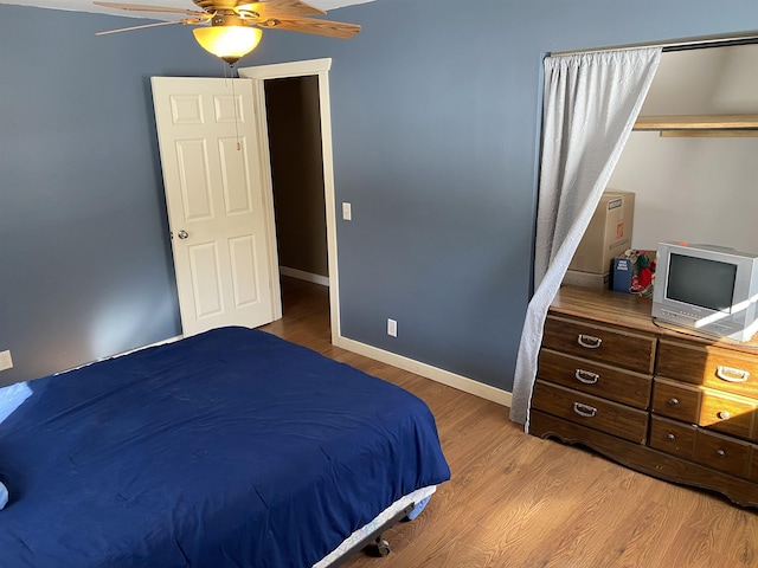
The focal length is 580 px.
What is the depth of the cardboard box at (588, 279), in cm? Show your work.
Opposite edges: (563, 277), (609, 281)
True size ≈ 25.0 cm
Size in pixels = √((609 - 563)² + (281 - 277)²) = 46 px
Distance = focal length · true size / size in pixels = 580 · 25.0 / 46 = 315.2 cm
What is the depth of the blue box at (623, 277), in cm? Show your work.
Opposite edges: (623, 257), (620, 292)
True size ≈ 18.8 cm
Size in pixels = √((623 - 620)² + (292 - 257)²) = 35 px
Distance = focal length · true size / size in pixels = 580 · 18.8 / 35 = 311.5 cm
